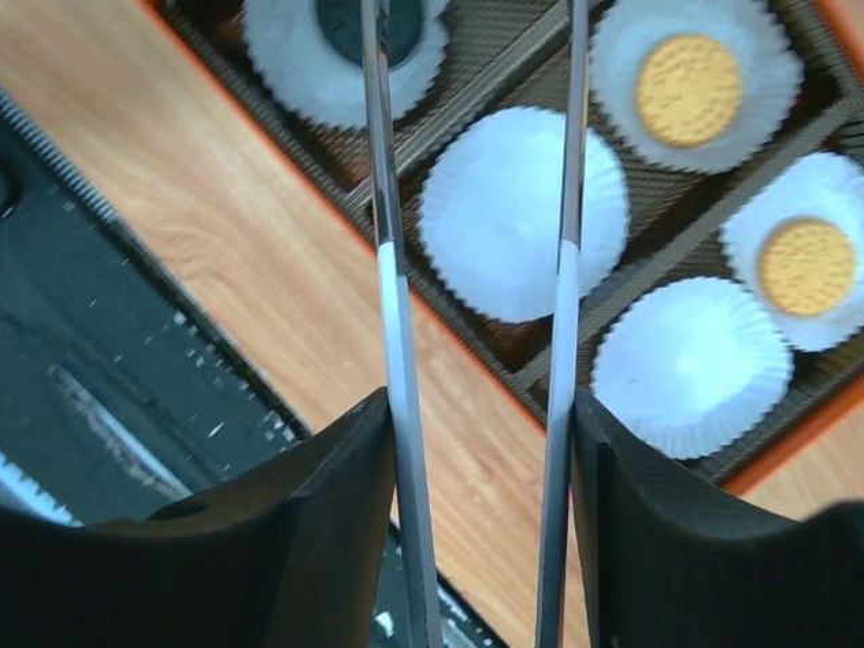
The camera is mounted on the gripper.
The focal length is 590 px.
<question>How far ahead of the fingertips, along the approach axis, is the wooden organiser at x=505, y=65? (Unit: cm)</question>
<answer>Around 15 cm to go.</answer>
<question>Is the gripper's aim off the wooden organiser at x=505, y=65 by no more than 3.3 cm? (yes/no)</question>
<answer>Yes.</answer>
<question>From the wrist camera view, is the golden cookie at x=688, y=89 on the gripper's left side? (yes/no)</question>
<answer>No.</answer>
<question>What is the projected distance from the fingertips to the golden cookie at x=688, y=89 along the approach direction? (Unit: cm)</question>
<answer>Something like 17 cm.</answer>
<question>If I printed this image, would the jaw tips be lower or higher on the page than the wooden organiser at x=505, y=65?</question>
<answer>The jaw tips are lower in the image.</answer>
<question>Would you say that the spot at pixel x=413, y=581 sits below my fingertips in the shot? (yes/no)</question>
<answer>Yes.</answer>
